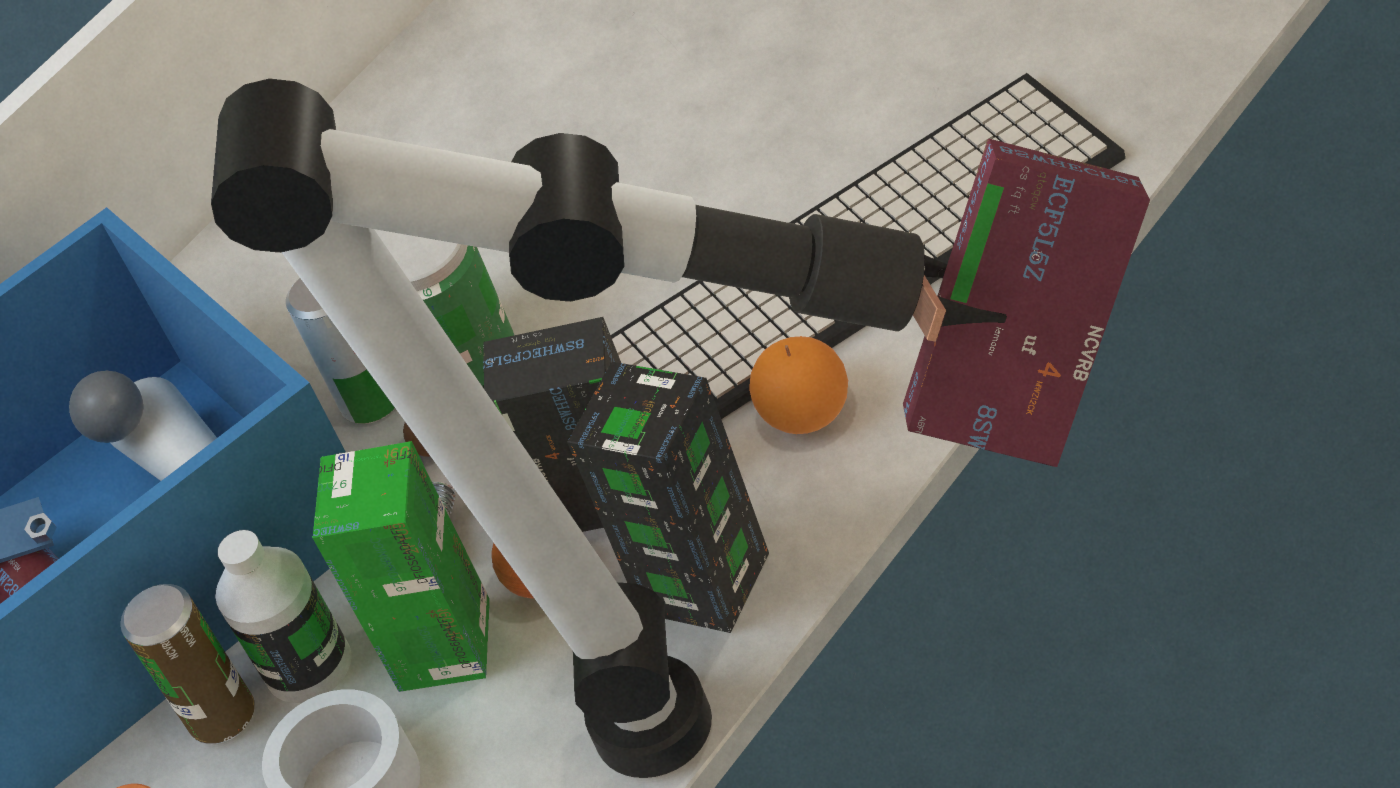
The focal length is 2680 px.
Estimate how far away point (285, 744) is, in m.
1.898
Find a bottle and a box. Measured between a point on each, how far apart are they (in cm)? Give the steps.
Bottle: at (280, 619), depth: about 190.8 cm
Box: at (670, 492), depth: about 180.8 cm
Difference across the image: about 29.4 cm
Depth difference = 190.8 - 180.8 = 10.0 cm
Straight-line distance = sqrt(difference across the image^2 + depth difference^2) = sqrt(29.4^2 + 10.0^2) = 31.1 cm
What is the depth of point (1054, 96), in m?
2.188
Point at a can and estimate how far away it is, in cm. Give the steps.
Position in the image: (188, 663)
Edge pixels: (157, 685), (219, 643)
Size in the image = sqrt((219 - 157)^2 + (685 - 643)^2) = 75 px
Real size: about 5.2 cm
Distance = focal length * real size / size in the image = 2680 * 5.2 / 75 = 185.8 cm
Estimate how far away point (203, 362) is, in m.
2.166
